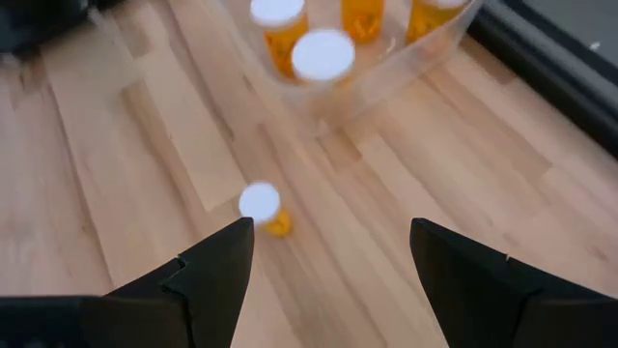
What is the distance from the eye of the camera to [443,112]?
27.5 centimetres

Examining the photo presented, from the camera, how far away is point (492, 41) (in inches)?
11.10

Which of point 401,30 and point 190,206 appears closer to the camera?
point 190,206

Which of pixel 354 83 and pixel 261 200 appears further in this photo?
pixel 354 83

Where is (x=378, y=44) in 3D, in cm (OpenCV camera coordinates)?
(7.0, -13.0, 31.2)

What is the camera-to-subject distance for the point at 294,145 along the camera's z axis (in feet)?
0.93

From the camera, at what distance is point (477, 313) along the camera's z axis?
0.239ft

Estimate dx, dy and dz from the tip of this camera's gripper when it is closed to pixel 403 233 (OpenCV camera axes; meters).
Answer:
(0.063, 0.025, 0.133)

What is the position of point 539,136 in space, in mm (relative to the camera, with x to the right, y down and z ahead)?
(189, -32, 256)

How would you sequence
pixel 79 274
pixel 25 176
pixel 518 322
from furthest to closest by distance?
pixel 25 176
pixel 79 274
pixel 518 322

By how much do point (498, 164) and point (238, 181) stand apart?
0.705 ft

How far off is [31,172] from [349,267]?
0.32 metres

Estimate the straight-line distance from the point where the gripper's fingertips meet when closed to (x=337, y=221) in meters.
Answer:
0.14

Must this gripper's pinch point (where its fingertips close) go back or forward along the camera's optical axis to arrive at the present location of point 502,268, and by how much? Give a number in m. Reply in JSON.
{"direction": "back", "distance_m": 0.039}

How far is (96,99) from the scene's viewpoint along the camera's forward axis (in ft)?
1.10

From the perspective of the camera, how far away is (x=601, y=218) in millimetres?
229

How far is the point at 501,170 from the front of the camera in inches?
9.83

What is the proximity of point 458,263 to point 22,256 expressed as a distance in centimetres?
35.4

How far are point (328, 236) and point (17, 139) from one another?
0.34 metres

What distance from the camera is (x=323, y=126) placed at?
0.27 metres

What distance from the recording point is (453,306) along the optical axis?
0.08m

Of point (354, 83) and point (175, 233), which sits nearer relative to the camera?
point (354, 83)

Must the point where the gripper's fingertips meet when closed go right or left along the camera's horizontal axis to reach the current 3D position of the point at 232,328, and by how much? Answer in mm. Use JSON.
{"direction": "left", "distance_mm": 31}

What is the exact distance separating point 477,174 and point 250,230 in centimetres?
21.7

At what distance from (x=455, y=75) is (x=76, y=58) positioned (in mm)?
412

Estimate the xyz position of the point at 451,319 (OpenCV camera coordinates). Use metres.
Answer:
(0.038, 0.038, 0.083)

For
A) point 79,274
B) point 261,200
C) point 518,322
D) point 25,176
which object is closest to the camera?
point 518,322
